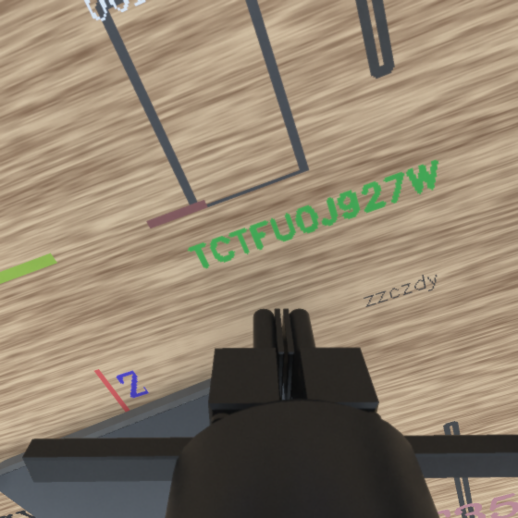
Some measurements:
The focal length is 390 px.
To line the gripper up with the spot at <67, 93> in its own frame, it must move 7.9 centimetres up.
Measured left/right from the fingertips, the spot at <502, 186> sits 7.6 centimetres right.
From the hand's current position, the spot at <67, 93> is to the left.
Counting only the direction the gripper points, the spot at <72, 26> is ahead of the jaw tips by 1.5 centimetres.
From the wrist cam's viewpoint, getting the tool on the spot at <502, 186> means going up.
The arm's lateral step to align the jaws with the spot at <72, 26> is 5.8 centimetres left.
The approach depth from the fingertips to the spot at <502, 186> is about 1.8 centimetres.
